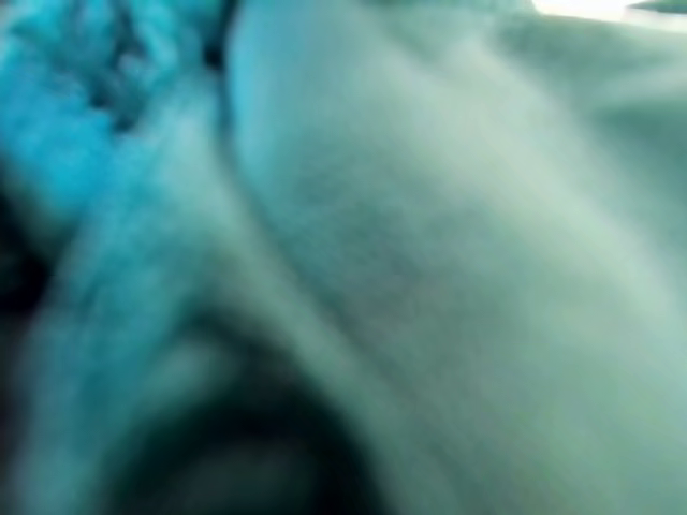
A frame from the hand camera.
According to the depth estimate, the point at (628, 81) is 0.07 metres from the camera.
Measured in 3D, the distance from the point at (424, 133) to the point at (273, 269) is 0.04 metres.
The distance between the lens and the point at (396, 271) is 0.05 metres.
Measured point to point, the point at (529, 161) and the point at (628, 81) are 0.04 metres apart.
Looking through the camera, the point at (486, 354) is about 0.05 metres away.
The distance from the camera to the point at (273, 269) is 0.05 metres.
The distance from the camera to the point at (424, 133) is 0.06 metres.
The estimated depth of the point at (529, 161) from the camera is 0.06 metres.
